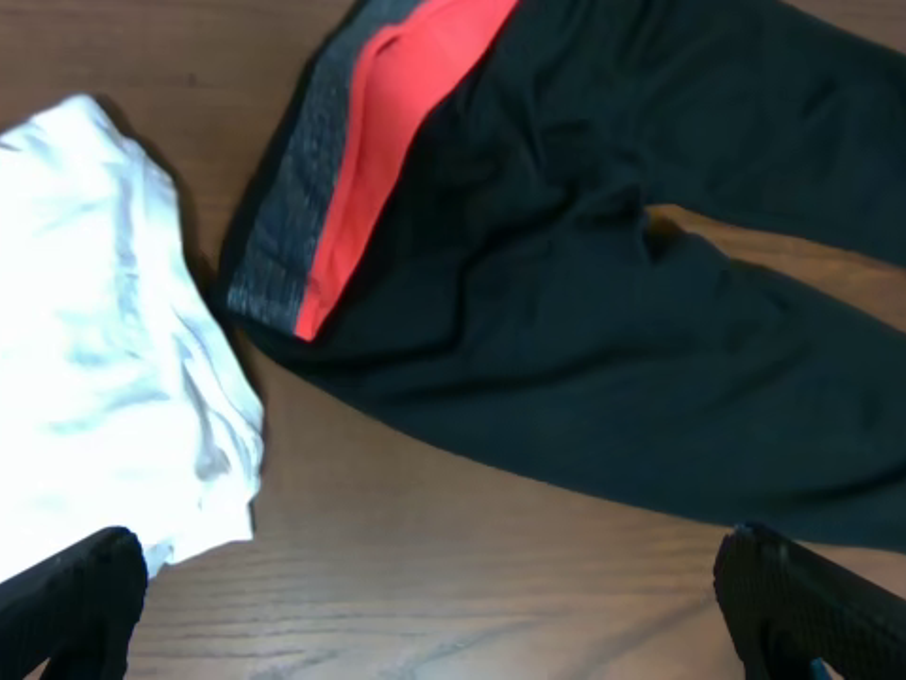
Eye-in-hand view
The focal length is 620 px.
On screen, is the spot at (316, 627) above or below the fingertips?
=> below
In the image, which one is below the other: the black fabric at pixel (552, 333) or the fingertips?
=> the fingertips
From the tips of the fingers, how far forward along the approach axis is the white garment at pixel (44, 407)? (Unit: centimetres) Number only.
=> 14.6
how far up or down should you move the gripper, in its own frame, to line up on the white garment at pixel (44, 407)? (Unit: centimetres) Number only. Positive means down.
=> 6.6
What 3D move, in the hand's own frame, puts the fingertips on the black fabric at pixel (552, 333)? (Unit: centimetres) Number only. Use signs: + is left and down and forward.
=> [-7.0, 8.4, 25.7]
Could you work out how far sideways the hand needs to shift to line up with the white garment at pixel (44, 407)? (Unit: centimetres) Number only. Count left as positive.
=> 16.3
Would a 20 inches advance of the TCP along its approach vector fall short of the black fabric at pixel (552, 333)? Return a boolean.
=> false
